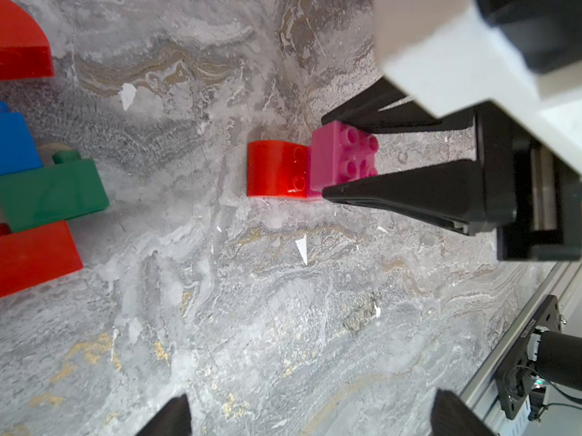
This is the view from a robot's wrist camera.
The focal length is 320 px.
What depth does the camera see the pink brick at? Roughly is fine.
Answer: 17 cm
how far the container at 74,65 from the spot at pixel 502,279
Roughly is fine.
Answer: container not found
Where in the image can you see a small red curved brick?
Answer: 276,175
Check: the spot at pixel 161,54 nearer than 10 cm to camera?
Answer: no
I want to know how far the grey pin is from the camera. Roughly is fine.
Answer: no grey pin in this image
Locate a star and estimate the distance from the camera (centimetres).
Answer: not in this picture
